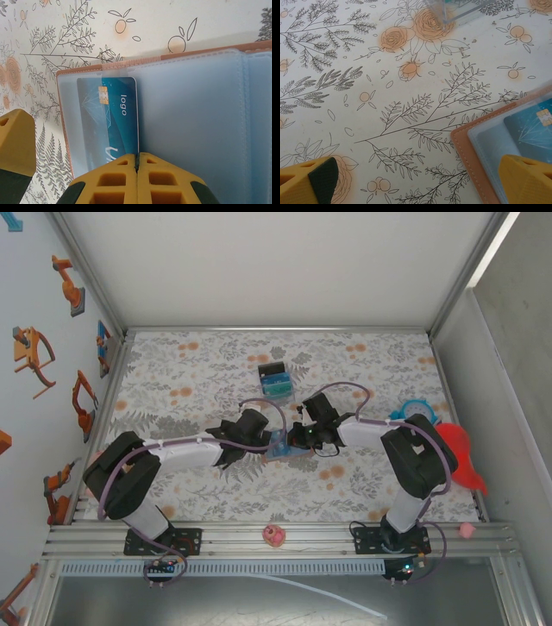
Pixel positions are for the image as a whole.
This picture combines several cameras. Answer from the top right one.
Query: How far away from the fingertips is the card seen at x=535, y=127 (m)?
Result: I'd put it at 0.092 m.
